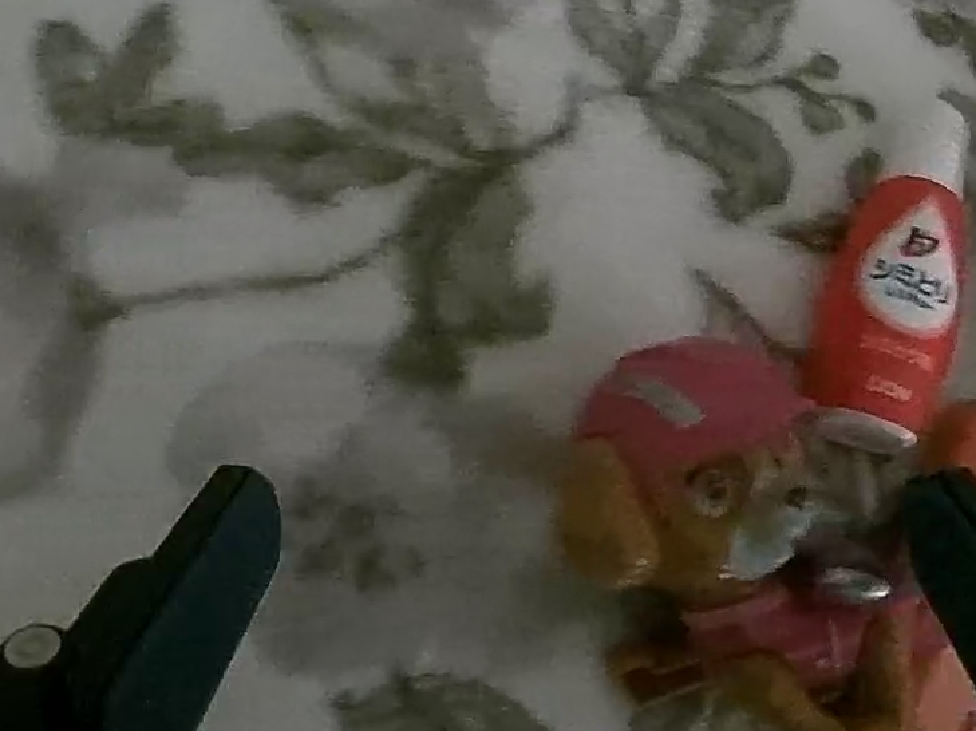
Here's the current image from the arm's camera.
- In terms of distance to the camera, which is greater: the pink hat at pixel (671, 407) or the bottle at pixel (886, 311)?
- The bottle
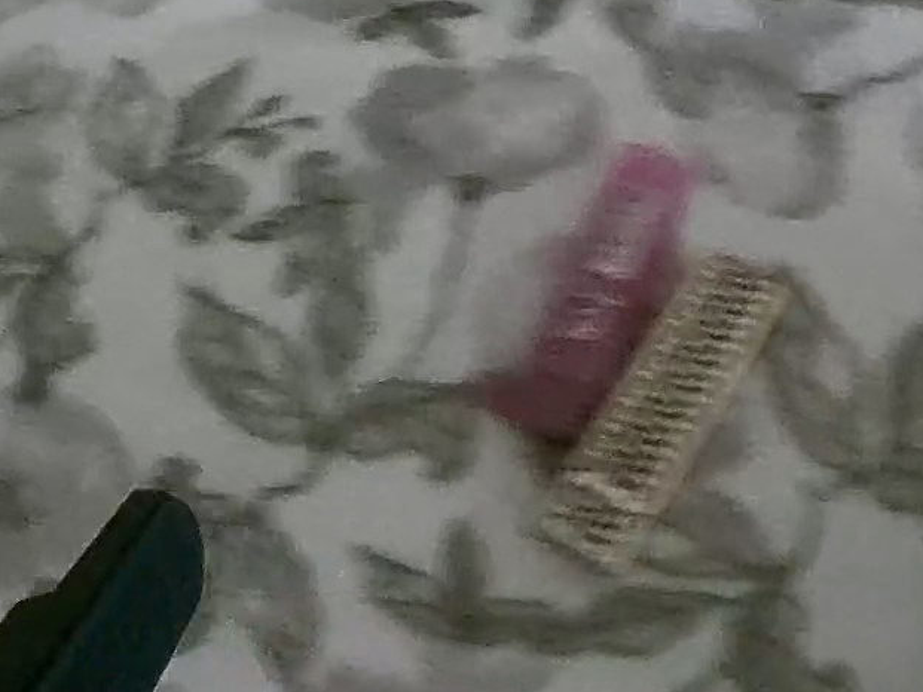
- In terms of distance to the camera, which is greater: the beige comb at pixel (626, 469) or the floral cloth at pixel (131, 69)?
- The floral cloth
